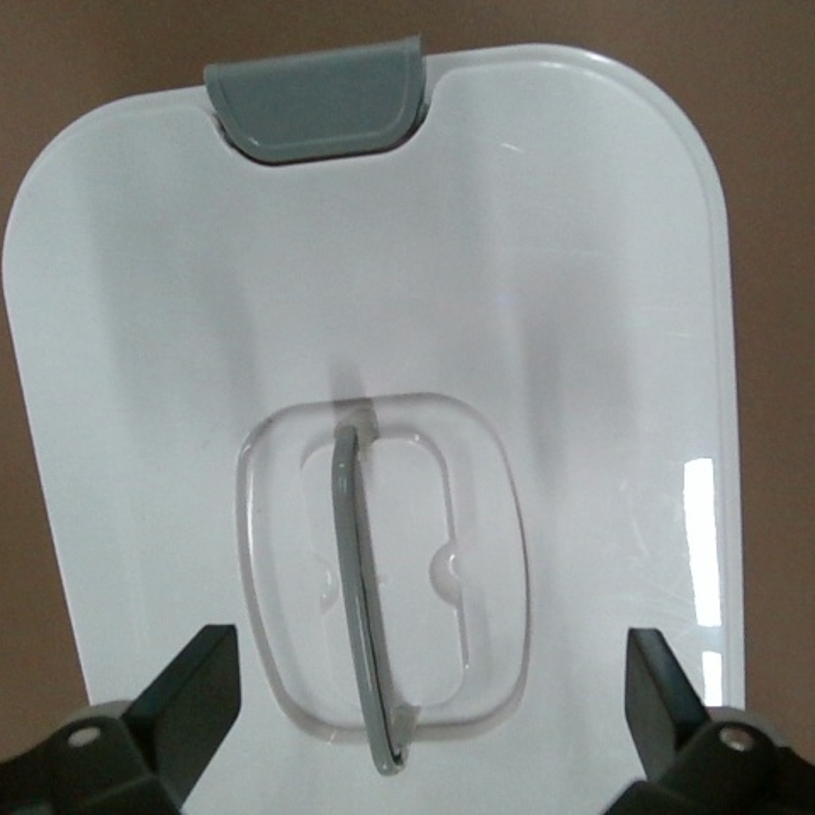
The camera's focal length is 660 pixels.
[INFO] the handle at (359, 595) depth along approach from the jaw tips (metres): 0.051
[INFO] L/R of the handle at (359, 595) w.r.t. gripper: left
